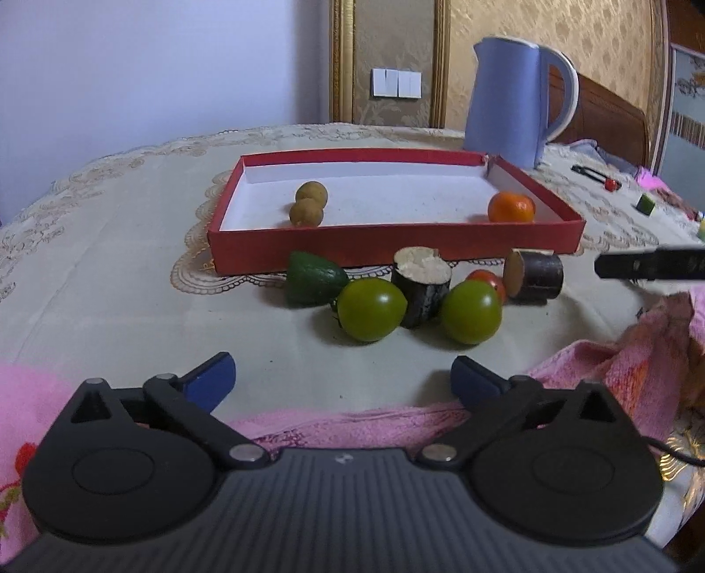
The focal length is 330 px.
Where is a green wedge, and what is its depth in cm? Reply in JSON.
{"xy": [313, 278], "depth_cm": 17.9}
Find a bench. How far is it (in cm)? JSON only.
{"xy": [110, 273], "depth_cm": 21.3}
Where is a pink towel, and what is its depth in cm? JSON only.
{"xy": [617, 353], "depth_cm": 13.5}
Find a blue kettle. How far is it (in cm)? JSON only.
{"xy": [511, 97], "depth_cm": 42.1}
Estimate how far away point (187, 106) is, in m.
0.777
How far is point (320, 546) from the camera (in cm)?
3.7
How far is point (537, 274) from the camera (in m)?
0.181
